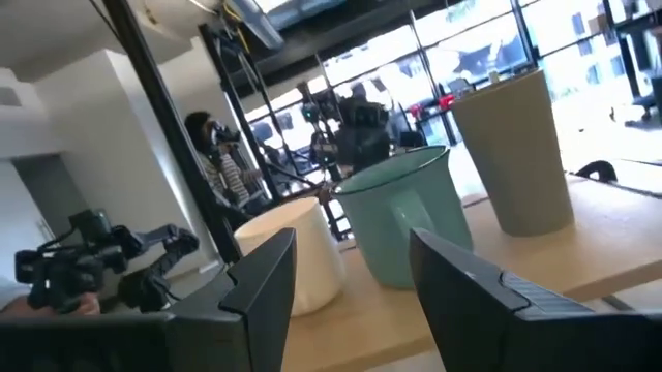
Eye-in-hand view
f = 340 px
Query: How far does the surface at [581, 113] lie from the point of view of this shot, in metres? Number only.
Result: 3.646
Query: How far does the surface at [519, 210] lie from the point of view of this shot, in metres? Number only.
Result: 0.282
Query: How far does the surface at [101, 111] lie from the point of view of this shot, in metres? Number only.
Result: 3.268
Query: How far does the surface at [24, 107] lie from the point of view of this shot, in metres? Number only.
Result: 3.156
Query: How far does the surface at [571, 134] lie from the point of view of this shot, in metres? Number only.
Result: 3.640
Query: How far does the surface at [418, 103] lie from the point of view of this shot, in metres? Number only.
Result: 4.196
